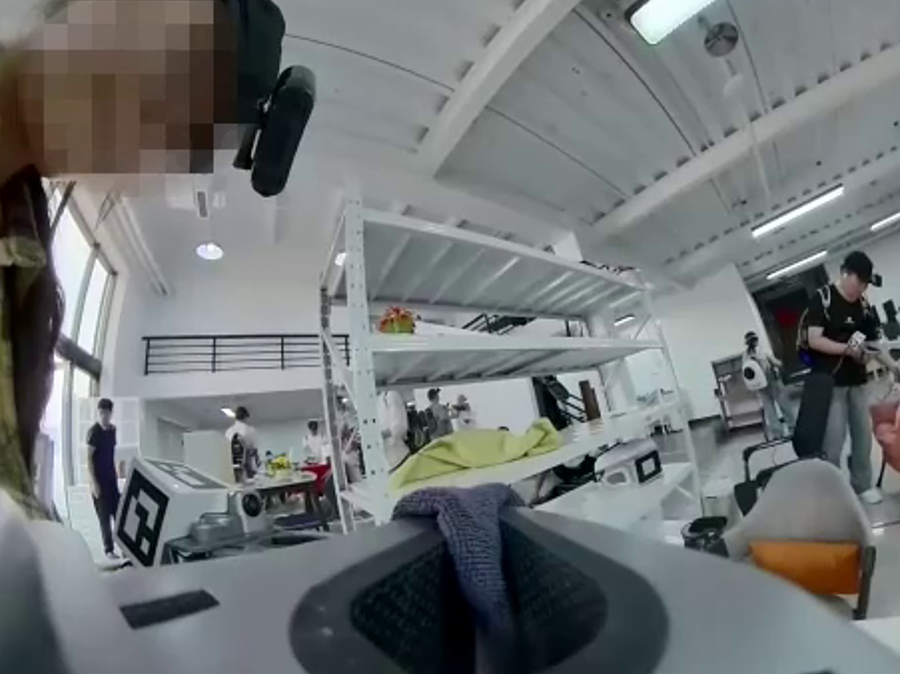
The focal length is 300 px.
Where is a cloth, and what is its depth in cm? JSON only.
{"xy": [483, 447], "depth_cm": 105.9}
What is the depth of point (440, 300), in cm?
160.8
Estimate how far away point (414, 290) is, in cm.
142.3
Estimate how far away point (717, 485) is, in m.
1.63
